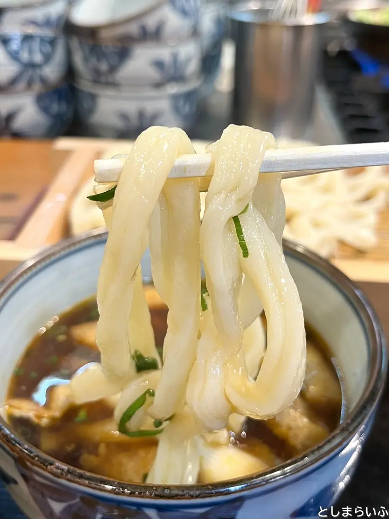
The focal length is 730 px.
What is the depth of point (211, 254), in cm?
35.5
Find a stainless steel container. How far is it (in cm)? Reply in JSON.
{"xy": [276, 70], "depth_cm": 77.3}
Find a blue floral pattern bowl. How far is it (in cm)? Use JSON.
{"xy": [136, 62], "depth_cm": 69.0}
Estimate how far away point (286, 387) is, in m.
0.358
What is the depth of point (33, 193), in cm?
63.2
